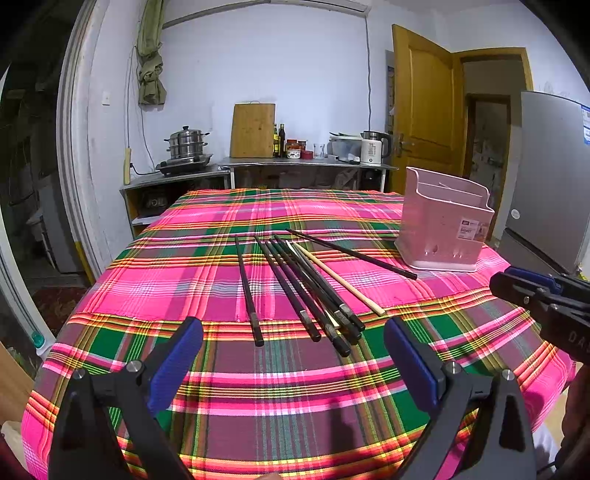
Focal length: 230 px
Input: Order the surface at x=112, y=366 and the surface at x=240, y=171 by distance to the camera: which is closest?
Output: surface at x=112, y=366
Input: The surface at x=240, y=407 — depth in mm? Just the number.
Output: 138
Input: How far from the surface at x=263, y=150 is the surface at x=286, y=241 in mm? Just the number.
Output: 1399
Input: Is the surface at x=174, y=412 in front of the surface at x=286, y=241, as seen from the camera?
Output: Yes
